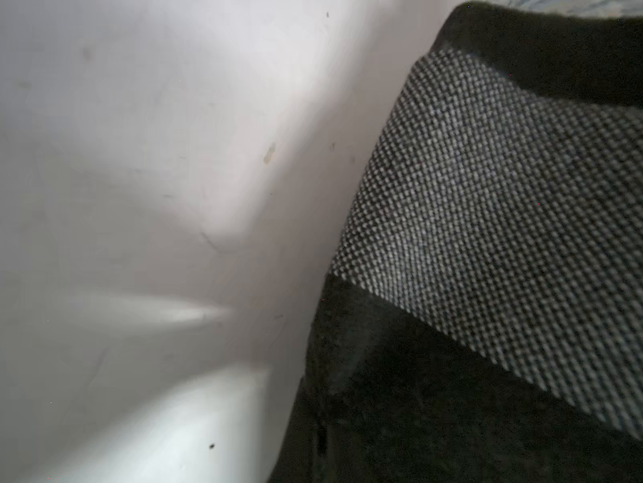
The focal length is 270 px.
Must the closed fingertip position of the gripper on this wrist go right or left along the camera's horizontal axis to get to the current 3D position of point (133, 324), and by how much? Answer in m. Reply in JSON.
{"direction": "left", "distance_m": 0.053}

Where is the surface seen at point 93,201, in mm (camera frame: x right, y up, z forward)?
(-52, 9, 62)

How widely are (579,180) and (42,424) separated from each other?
0.141m

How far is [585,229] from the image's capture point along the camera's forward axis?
0.202 feet

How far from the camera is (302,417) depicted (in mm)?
75

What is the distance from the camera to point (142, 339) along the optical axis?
0.078m

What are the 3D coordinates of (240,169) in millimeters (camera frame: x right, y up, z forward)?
(-24, 20, 81)

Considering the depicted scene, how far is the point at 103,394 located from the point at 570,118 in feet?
0.459

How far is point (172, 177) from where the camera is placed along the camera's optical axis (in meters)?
0.071

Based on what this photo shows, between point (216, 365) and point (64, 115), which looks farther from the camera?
point (216, 365)

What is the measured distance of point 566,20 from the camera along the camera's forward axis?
71mm

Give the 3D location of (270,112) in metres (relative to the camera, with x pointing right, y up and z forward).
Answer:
(-0.016, 0.037, 0.082)

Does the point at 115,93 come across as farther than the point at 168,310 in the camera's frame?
No

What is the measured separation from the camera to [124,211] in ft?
0.217

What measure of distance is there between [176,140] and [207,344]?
6.1 cm

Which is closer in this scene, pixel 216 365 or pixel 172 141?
pixel 172 141

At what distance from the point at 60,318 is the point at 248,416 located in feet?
0.240

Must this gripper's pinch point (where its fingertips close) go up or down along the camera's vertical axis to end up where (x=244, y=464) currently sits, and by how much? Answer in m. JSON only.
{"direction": "down", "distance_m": 0.035}

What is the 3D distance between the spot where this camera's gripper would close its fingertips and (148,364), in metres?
0.056

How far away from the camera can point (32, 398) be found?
65 mm

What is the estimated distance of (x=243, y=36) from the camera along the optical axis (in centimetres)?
7.3

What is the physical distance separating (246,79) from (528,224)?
83 millimetres

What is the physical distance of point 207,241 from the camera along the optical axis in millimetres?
81

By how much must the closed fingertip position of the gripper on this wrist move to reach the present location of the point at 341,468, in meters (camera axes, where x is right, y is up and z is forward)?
(0.004, 0.002, -0.036)

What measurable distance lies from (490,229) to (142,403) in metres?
0.110
